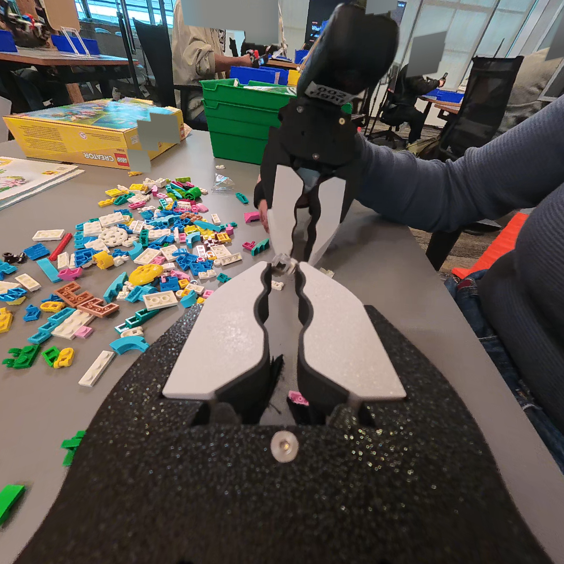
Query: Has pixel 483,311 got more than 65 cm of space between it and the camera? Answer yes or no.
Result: No.
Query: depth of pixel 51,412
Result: Close to 14 cm.
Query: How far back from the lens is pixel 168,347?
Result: Looks like 8 cm.
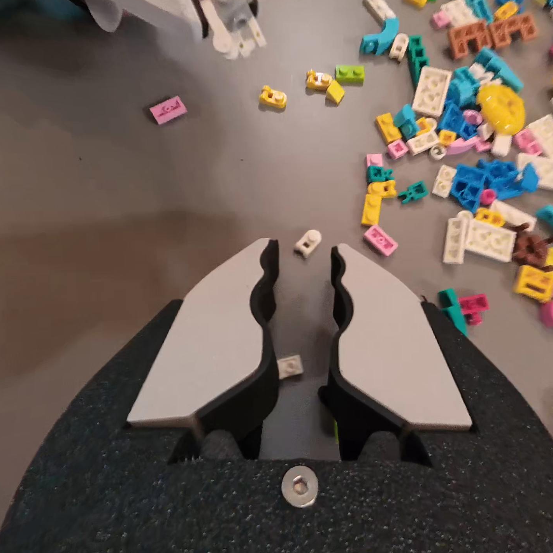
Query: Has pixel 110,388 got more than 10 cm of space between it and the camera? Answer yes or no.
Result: No.
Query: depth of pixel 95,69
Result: Close to 18 cm.
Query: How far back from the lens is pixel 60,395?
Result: Looks like 15 cm.
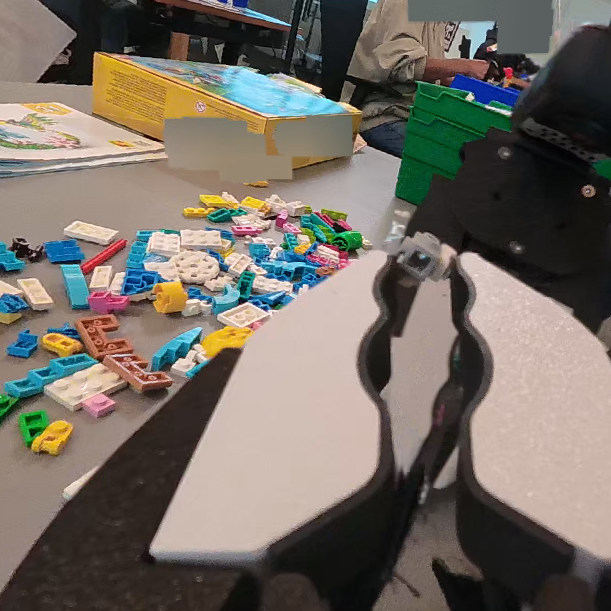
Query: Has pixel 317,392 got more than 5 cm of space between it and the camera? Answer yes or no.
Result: Yes.
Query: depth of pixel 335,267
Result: Close to 40 cm.
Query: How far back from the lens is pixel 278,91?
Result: Looks like 67 cm.
